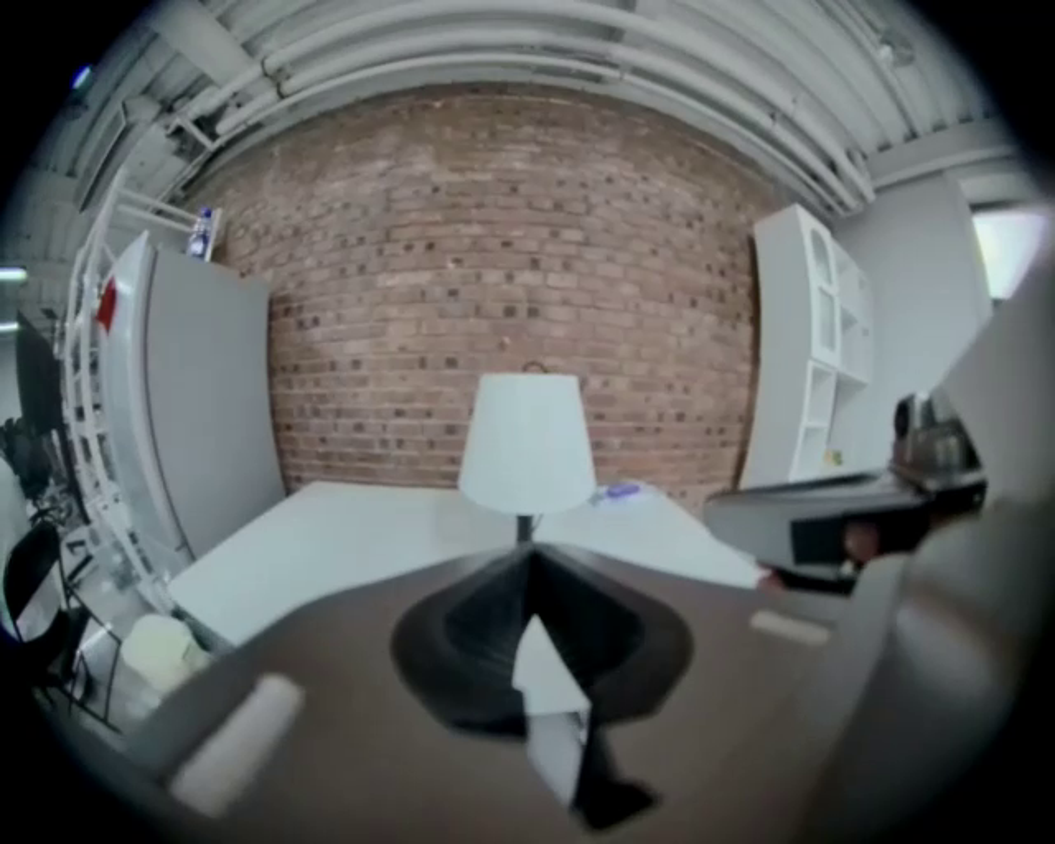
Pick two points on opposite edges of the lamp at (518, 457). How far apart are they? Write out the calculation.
Physical size ≈ 17.8 cm
Endpoints: (464, 457), (590, 457)
Size in pixels = 590 - 464 = 126 px
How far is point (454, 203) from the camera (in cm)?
69.6
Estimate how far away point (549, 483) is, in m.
0.302
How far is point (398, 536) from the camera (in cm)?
50.7
